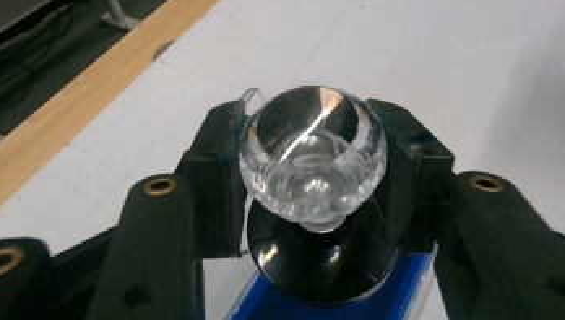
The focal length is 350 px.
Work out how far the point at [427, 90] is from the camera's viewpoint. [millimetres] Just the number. 293
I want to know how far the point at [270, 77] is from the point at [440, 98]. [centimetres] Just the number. 15.0
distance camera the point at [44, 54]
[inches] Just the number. 63.3
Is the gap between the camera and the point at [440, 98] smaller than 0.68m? yes
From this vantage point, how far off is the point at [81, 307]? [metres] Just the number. 0.066
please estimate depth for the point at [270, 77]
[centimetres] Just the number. 32.9
